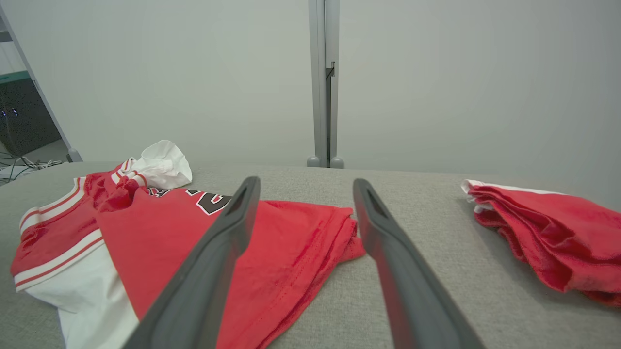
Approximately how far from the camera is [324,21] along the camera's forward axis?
53.6 cm

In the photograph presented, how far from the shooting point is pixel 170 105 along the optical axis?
70.6 centimetres

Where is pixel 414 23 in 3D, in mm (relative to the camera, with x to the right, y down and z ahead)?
(225, -315, 498)

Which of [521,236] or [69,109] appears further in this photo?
[69,109]

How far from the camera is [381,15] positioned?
504mm

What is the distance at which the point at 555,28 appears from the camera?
0.450 metres

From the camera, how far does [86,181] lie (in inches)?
13.63

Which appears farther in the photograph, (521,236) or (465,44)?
(465,44)

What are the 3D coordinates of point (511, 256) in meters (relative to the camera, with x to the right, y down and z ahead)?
(0.191, 0.081, 0.218)

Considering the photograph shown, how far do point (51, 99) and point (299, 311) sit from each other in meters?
1.129

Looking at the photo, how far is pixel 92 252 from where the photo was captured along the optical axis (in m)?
0.195

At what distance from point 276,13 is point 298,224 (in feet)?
1.719

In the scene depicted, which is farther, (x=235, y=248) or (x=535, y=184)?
(x=535, y=184)

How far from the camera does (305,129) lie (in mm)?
665

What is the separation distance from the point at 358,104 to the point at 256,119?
28.5cm

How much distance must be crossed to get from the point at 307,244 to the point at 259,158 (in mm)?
566

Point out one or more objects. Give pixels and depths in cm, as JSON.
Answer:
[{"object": "garment", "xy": [160, 227], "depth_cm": 21.0}, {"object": "folded cloth", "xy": [543, 227], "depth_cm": 18.7}]

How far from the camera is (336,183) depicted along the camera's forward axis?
13.79 inches
